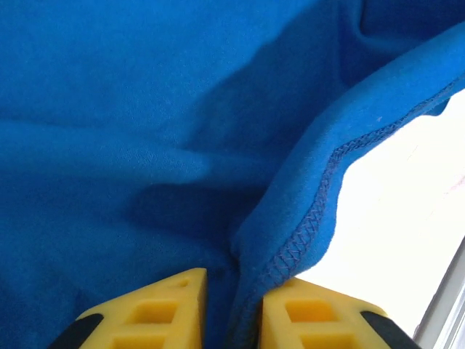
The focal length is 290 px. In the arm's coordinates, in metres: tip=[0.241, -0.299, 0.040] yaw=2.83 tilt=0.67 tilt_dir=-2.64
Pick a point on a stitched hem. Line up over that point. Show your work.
Stitched hem: pixel (320, 197)
Going straight down, the gripper lands at: (218, 275)
Gap right in the picture ≈ 0.013 m
Gap up in the picture ≈ 0.028 m
Picture right, in the arm's axes = (cos(yaw), sin(yaw)) = (cos(2.83), sin(2.83)) = (-0.952, 0.307)
Picture up, in the arm's axes = (-sin(yaw), cos(yaw)) = (-0.307, -0.952)
Move = gap right * picture right + gap up * picture up = 0.013 * (-0.952, 0.307) + 0.028 * (-0.307, -0.952) = (-0.021, -0.023) m
Target = tip + move = (0.241, -0.299) + (-0.021, -0.023) = (0.220, -0.322) m
Length of the move = sqrt((-0.021)^2 + (-0.023)^2) = 0.031 m
Lined up before the move (within 0.02 m)? 0.031 >= 0.02, so no
